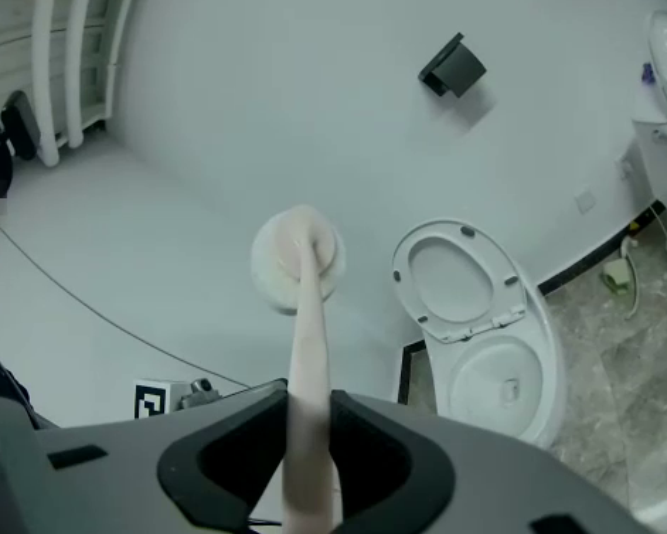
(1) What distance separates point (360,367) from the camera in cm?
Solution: 109.3 centimeters
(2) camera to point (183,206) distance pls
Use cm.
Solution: 94.6 centimeters
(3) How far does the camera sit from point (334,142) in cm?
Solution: 78.6 centimeters
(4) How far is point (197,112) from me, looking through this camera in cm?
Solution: 76.3 centimeters
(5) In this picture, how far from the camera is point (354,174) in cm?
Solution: 84.3 centimeters
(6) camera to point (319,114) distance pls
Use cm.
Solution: 73.2 centimeters
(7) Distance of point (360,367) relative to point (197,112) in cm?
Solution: 151.6 centimeters
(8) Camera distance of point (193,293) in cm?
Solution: 76.1 centimeters
